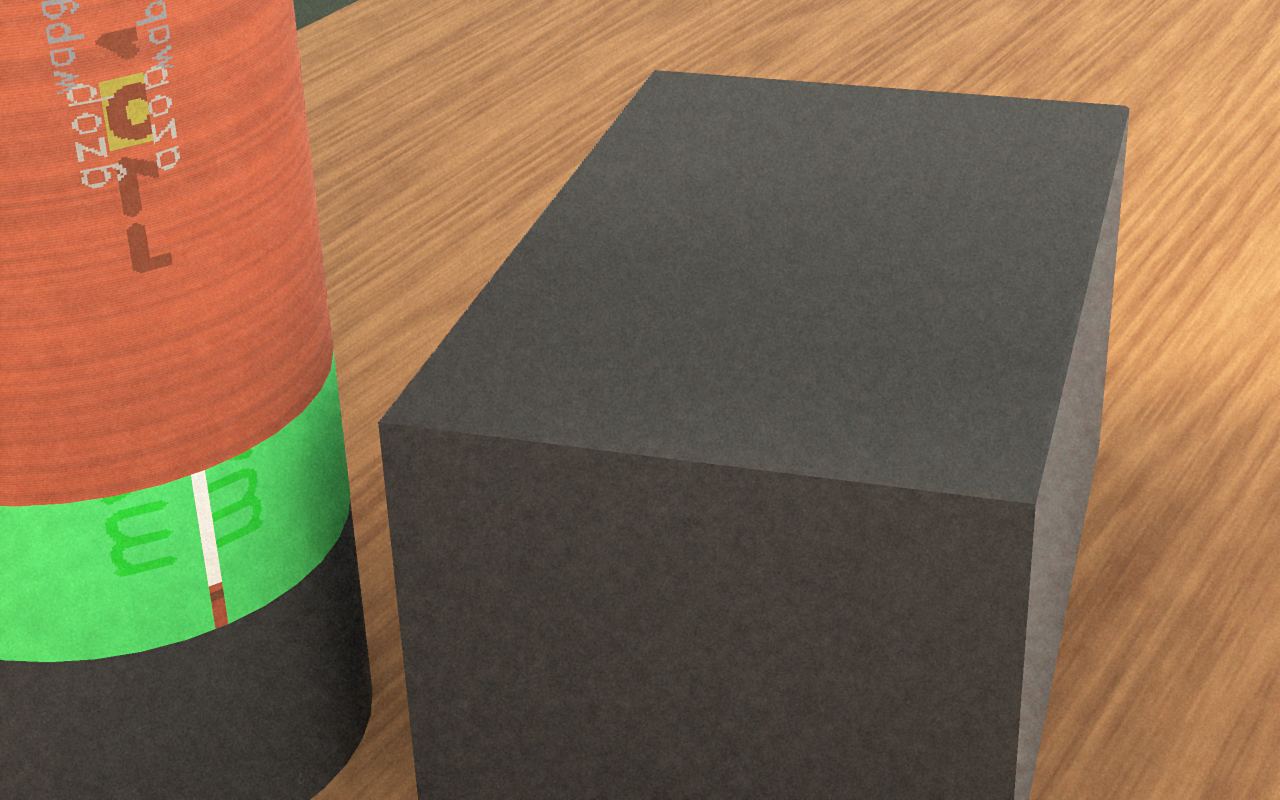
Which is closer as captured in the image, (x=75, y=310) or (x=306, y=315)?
(x=75, y=310)

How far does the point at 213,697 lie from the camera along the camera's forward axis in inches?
12.40

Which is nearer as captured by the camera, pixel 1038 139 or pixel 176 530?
pixel 176 530

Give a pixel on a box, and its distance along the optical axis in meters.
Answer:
[764, 454], 0.283 meters

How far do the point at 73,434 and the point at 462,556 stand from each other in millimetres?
57

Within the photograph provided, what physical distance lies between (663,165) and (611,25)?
0.961 feet

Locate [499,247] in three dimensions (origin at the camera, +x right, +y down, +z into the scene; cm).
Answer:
(-3.4, -3.7, 51.5)

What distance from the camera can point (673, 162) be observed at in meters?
0.371

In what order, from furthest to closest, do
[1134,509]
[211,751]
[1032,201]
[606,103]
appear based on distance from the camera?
[606,103] → [1134,509] → [1032,201] → [211,751]

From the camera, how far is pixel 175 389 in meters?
0.290

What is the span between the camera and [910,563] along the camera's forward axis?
28.2 centimetres

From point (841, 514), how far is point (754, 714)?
0.038 m

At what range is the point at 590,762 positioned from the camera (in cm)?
31.5

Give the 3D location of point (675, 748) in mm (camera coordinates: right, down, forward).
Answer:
(5, 51, 309)

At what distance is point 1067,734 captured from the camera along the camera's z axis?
346 millimetres

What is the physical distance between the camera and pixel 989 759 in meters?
0.294

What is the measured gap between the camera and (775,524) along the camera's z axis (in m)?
0.285

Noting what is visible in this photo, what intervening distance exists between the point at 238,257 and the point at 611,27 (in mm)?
376
